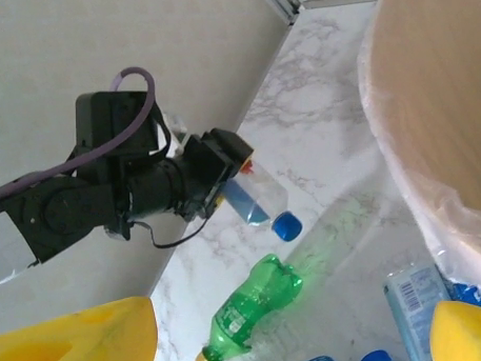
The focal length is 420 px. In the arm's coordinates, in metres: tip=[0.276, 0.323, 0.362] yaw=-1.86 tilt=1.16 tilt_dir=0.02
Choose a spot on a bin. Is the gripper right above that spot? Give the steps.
Bin: pixel (460, 63)
Going straight down, the gripper lands: below the image
Error right in the image: about 0.041 m
Error up in the image: about 0.169 m
Image right, in the arm's axes = (cos(yaw), sin(yaw)) = (cos(-1.86), sin(-1.86)) = (-0.285, -0.958)
Image up, in the arm's axes = (-sin(yaw), cos(yaw)) = (0.958, -0.285)
Move = error right * image right + error up * image up = 0.041 * (-0.285, -0.958) + 0.169 * (0.958, -0.285) = (0.150, -0.087) m
Goal = tip + move = (0.276, 0.323) + (0.150, -0.087) = (0.426, 0.236) m
Length of the move = sqrt(0.150^2 + (-0.087)^2) = 0.173 m
Lined up (within 0.02 m)? 0.173 >= 0.02, so no
